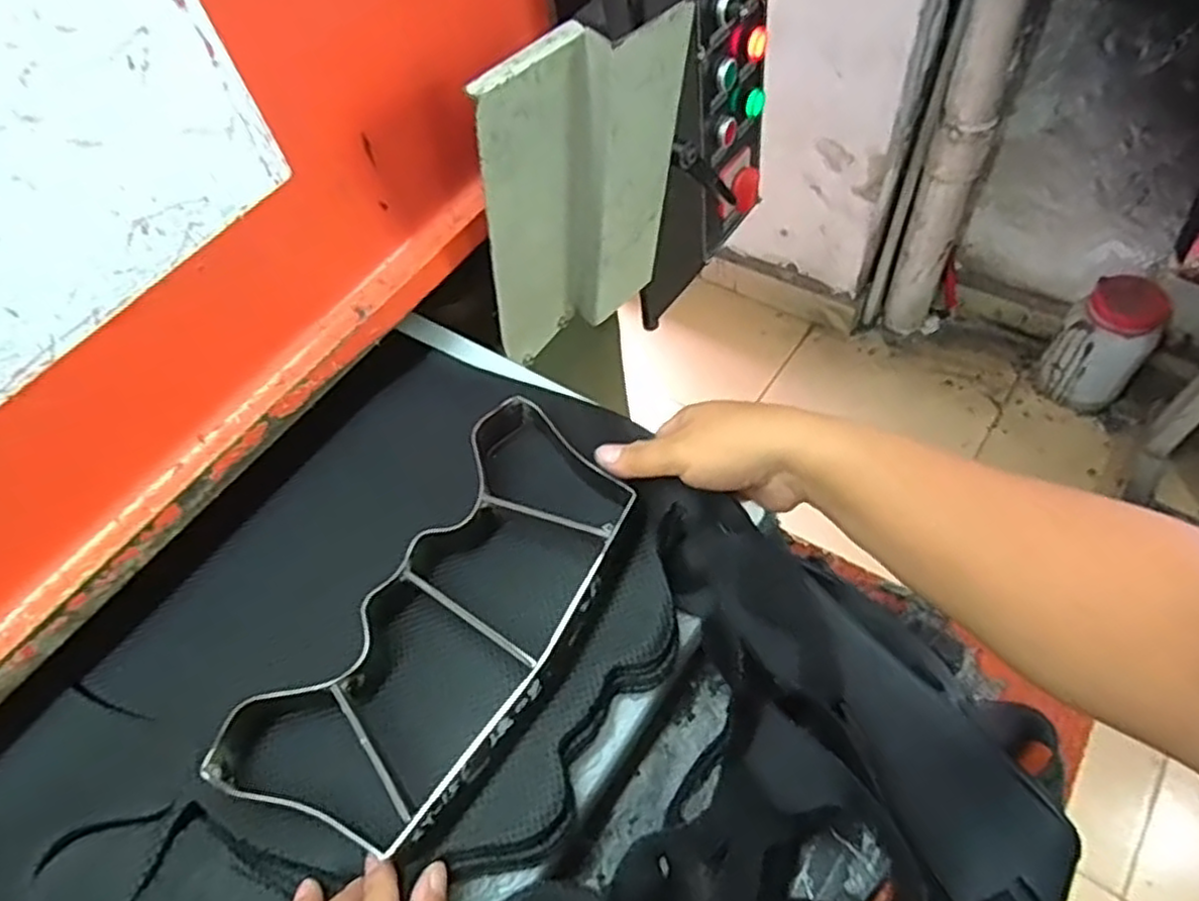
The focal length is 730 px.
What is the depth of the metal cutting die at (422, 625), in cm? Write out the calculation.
Edges: (551, 420), (229, 797)
Physical size ≈ 29.7 cm
Size in the image = √((551 − 229)² + (797 − 420)²) = 496 px
Distance from the camera = focal length × physical size / size in the image = 730 × 29.7 / 496 = 43.7 cm
